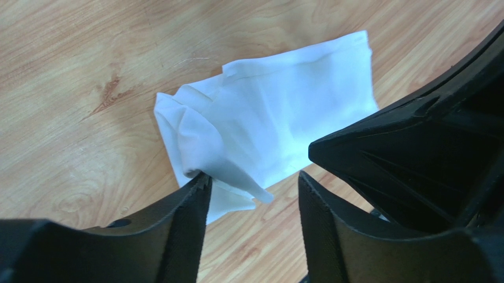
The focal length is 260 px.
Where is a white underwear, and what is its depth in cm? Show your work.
Location: (284, 118)
Endpoints: (255, 58), (294, 172)
Apparent span = √((294 - 255)² + (172 - 58)²) = 120 px
True span ≈ 8.7 cm
Depth = focal length · true span / apparent span = 260 · 8.7 / 120 = 18.9 cm
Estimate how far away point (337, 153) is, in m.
0.138
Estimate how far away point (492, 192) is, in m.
0.080
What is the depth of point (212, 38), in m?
0.155
